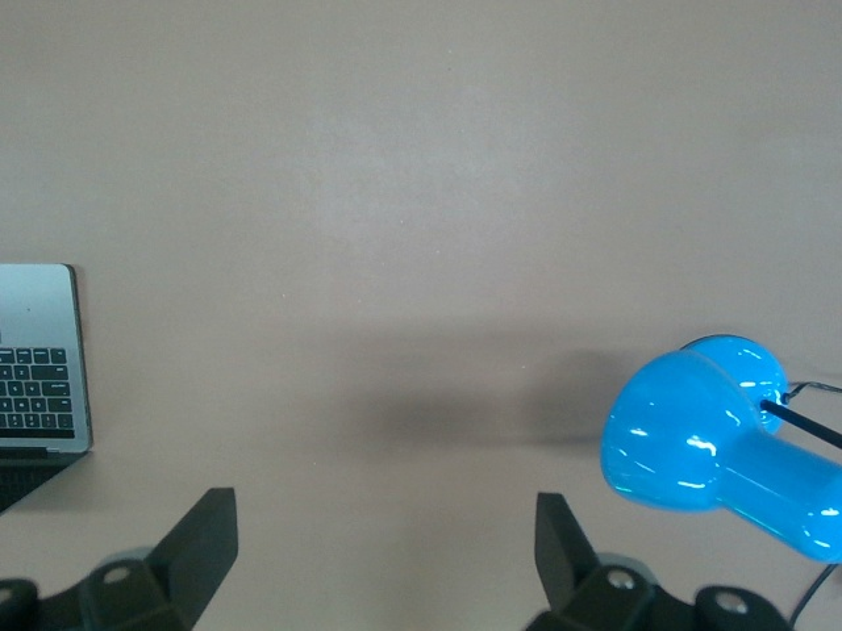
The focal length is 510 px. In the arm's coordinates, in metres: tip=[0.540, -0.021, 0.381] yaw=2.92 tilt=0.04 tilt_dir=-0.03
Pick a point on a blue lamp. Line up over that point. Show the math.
Blue lamp: at (691, 443)
Spot straight below the gripper: (423, 328)
Gap right in the image ≈ 0.174 m
Gap up in the image ≈ -0.041 m
Image right, in the arm's axes = (cos(yaw), sin(yaw)) = (cos(2.92), sin(2.92)) = (-0.976, 0.220)
Image up, in the arm's axes = (-sin(yaw), cos(yaw)) = (-0.220, -0.976)
Move = gap right * image right + gap up * image up = 0.174 * (-0.976, 0.220) + (-0.041) * (-0.220, -0.976) = (-0.161, 0.078) m
New position = tip + move = (0.540, -0.021) + (-0.161, 0.078) = (0.379, 0.057) m
Length of the move = sqrt((-0.161)^2 + 0.078^2) = 0.179 m
Lined up before moving (within 0.02 m)? 0.179 >= 0.02, so no
